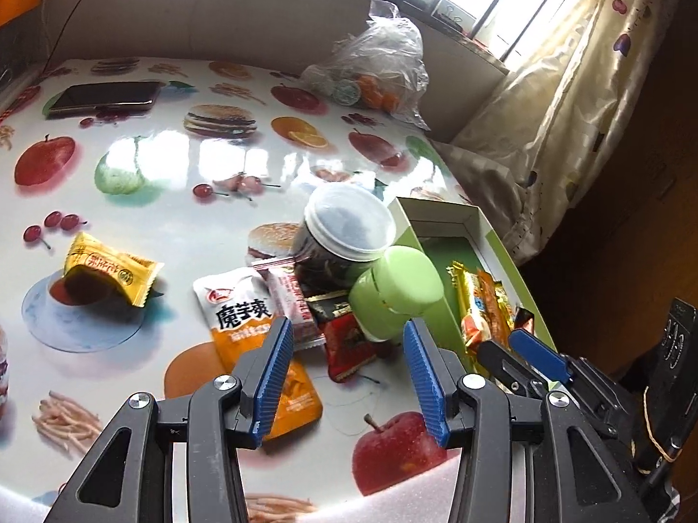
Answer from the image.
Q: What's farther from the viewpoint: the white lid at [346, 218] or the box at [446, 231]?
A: box
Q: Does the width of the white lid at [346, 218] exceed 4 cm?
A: yep
